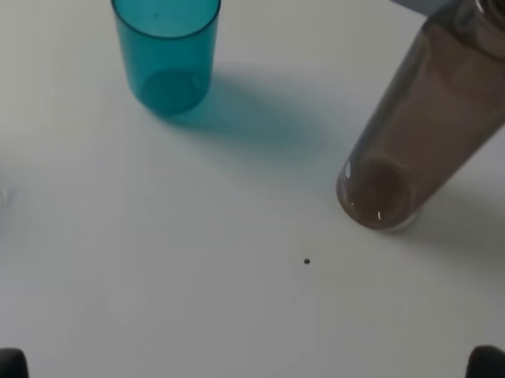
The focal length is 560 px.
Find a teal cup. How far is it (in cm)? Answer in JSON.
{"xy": [167, 51], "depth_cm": 37.3}
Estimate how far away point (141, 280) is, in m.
0.390
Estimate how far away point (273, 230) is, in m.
0.417
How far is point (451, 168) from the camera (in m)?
0.336
